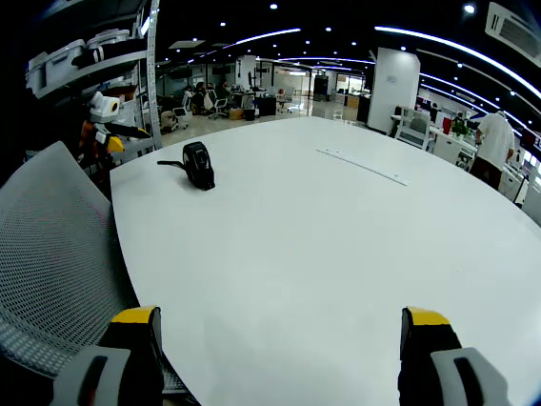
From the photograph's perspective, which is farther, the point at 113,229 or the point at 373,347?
the point at 113,229

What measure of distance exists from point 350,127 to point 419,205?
795 mm

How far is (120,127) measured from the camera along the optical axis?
380 millimetres

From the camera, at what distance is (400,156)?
26.50 inches

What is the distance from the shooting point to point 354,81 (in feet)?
17.534

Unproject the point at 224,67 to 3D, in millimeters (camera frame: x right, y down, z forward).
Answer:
(-1577, -4659, 5648)

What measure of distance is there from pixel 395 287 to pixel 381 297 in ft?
0.100

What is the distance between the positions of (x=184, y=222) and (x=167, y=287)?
128 mm

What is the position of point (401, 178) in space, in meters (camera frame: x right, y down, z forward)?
(0.377, -0.076, 0.494)

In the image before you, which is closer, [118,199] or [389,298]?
[389,298]

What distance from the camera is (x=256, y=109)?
4.558 meters

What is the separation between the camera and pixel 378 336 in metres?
0.159

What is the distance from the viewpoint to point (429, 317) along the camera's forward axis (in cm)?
7.1

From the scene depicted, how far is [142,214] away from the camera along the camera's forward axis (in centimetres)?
33.4

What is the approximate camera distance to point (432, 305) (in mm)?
178

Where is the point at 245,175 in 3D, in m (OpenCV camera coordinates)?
(-0.058, -0.063, 0.459)

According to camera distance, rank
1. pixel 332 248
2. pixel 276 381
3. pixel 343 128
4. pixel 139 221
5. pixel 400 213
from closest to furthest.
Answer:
pixel 276 381 → pixel 332 248 → pixel 139 221 → pixel 400 213 → pixel 343 128

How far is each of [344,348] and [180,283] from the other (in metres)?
0.203

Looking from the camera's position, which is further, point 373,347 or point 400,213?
point 400,213

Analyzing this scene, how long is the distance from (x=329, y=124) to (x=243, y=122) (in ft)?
11.960

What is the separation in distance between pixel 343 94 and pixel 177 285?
6.986 metres

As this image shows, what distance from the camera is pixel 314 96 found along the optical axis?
5728 millimetres

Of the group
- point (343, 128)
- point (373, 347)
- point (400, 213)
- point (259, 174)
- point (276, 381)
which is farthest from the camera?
point (343, 128)
